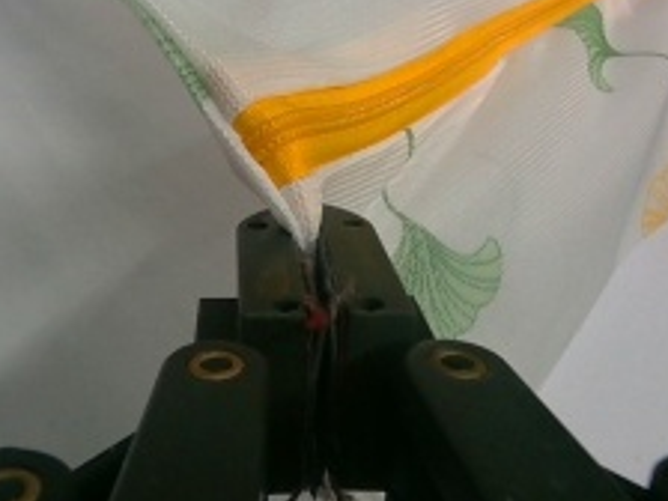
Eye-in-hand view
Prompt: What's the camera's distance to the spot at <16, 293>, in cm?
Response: 13.1 centimetres.

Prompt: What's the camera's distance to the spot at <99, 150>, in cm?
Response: 15.6 centimetres.

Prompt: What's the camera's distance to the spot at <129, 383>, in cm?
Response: 13.7 centimetres.

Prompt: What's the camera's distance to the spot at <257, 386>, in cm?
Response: 7.0 centimetres.

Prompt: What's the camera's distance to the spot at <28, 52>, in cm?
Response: 15.7 centimetres.

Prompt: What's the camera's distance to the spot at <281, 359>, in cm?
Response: 8.2 centimetres.

